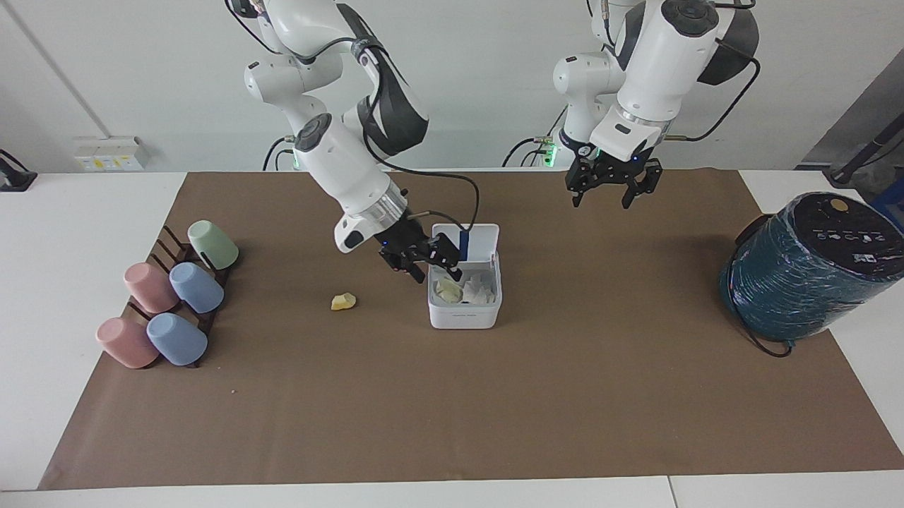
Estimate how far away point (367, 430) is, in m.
0.826
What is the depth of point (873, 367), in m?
0.931
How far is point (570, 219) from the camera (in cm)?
114.8
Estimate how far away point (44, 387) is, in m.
0.868
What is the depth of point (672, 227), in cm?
113.5
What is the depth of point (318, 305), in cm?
98.6
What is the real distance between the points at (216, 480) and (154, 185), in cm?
82.4
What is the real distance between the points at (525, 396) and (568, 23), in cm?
132.5
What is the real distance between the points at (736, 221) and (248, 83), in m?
1.313
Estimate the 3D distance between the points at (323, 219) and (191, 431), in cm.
55.1
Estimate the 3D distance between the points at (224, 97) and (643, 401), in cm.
180.1
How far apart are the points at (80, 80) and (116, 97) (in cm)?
11.6
